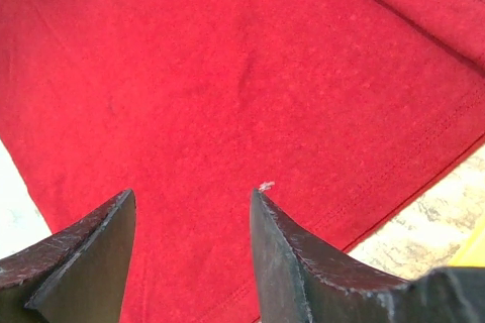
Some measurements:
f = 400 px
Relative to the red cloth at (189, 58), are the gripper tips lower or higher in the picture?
Lower.
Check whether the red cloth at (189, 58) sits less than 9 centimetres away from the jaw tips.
No.
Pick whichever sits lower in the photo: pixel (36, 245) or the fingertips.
Pixel (36, 245).
